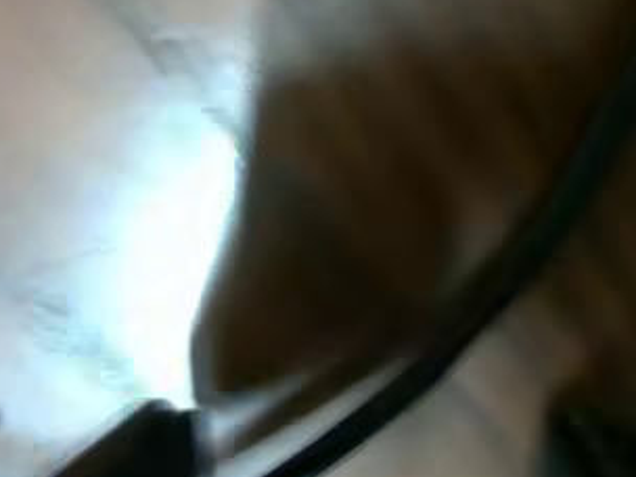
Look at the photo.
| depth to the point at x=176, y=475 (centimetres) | 9.8 |
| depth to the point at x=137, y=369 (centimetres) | 10.8 |
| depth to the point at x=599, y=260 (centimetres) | 8.5 |
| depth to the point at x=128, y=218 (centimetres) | 9.7 |
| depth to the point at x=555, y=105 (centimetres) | 7.8 |
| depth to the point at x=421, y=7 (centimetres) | 7.7 |
